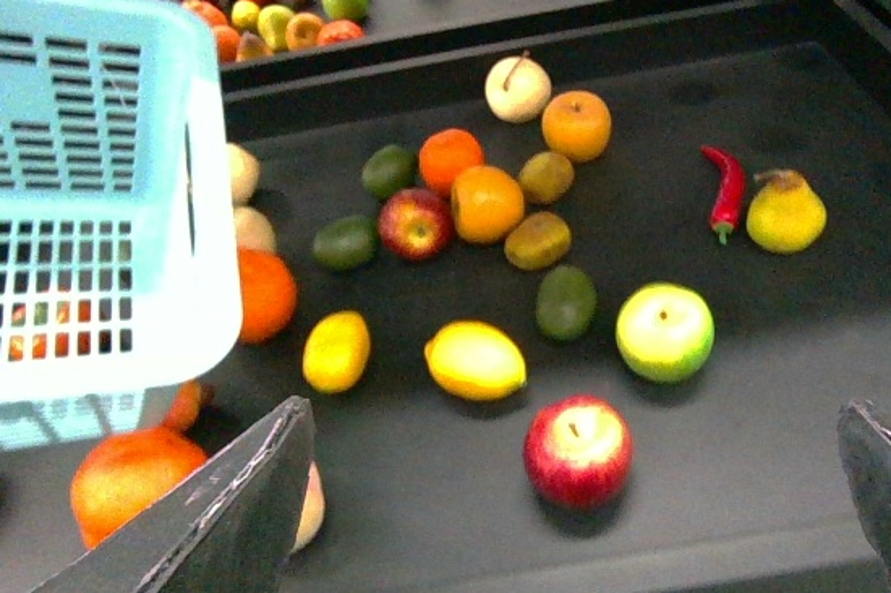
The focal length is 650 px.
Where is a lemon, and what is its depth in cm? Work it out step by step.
Pixel: (473, 362)
Endpoints: (455, 321), (494, 400)
Size in the image = sqrt((494 - 455)^2 + (400 - 321)^2) = 88 px
Physical size: about 8.3 cm
Depth = focal length * physical size / size in the image = 650 * 8.3 / 88 = 61.3 cm
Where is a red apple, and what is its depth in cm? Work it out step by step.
Pixel: (579, 449)
Endpoints: (578, 396), (578, 507)
Size in the image = 507 - 396 = 111 px
Physical size: about 8.3 cm
Depth = focal length * physical size / size in the image = 650 * 8.3 / 111 = 48.6 cm
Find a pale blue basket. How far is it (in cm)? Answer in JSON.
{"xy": [98, 206], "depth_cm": 56.3}
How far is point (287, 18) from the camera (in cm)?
126.3
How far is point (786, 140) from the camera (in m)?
0.783
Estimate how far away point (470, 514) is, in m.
0.511
